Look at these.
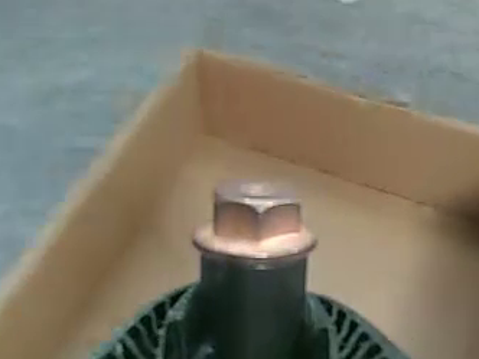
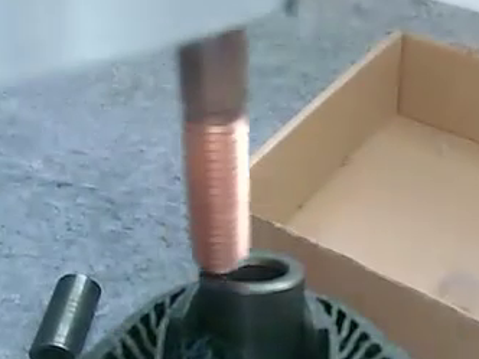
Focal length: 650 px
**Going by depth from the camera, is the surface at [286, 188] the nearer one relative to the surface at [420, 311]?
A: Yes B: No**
B

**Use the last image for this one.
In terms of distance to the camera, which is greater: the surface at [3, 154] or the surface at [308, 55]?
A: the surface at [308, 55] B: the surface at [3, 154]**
A

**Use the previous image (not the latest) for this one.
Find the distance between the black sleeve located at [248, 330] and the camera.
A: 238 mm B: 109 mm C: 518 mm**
B

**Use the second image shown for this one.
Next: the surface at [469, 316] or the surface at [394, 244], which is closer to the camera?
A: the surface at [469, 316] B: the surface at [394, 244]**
A

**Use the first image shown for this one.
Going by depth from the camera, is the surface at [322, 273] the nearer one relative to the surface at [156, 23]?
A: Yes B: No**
A

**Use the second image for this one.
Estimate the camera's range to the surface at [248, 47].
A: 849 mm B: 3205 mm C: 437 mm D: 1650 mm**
C

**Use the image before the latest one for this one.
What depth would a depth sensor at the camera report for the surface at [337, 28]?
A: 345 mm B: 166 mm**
A

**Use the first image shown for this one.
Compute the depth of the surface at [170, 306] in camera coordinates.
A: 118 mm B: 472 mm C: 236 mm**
A

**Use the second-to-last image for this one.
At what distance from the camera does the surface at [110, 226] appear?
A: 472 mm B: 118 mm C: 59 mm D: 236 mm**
D

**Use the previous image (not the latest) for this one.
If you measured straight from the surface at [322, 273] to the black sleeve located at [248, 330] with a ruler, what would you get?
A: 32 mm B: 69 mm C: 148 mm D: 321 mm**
C

